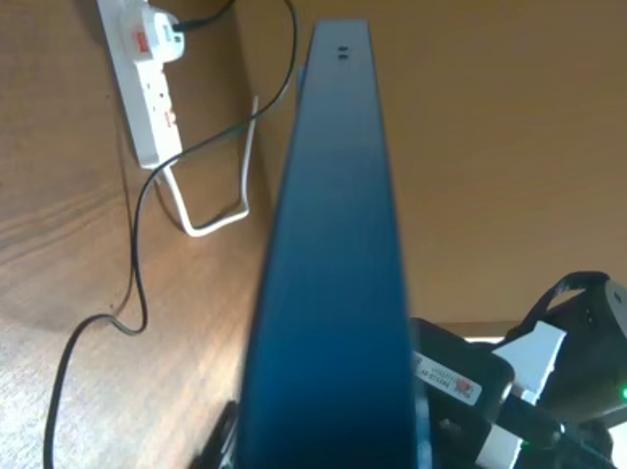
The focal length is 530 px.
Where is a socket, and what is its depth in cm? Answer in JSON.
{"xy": [145, 42], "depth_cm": 48.5}
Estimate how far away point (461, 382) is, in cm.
17.8
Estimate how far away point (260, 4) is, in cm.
85.5
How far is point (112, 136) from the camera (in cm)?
49.9
